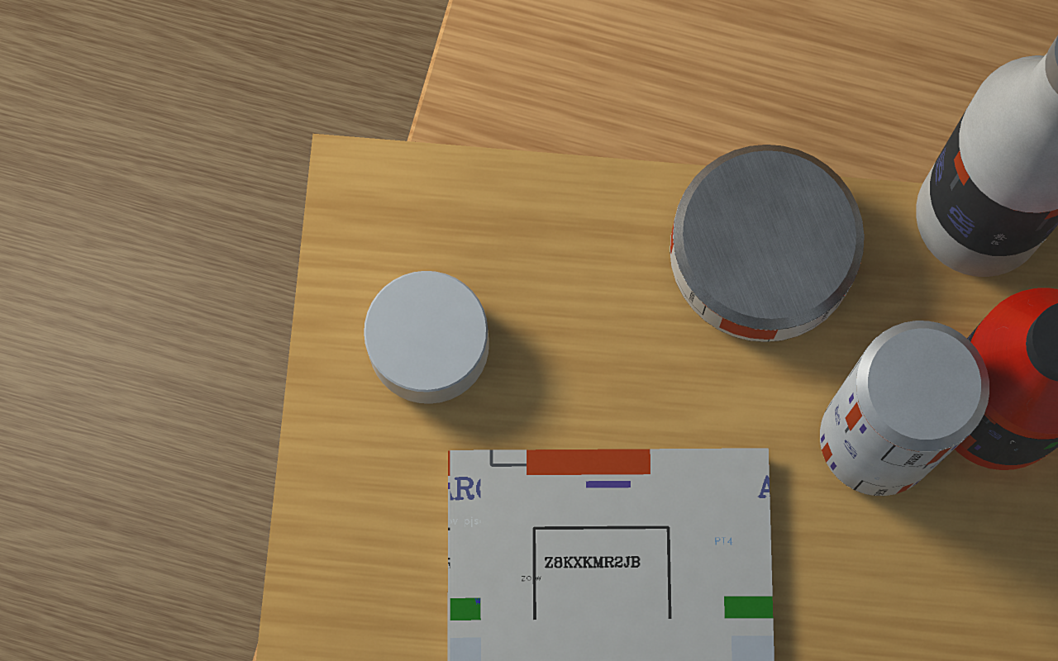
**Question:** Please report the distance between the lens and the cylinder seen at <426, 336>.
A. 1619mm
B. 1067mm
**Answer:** B. 1067mm

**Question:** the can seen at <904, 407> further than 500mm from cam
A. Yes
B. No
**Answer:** A. Yes

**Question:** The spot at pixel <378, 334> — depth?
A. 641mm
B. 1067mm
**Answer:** B. 1067mm

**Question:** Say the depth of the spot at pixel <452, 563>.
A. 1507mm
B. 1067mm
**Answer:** B. 1067mm

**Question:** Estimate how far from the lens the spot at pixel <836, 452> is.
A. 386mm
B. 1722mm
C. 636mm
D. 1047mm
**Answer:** D. 1047mm

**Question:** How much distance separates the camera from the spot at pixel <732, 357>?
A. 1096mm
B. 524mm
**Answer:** A. 1096mm

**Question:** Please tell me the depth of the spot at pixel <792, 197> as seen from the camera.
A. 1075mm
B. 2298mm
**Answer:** A. 1075mm

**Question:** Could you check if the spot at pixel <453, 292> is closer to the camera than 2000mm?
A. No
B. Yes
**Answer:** B. Yes

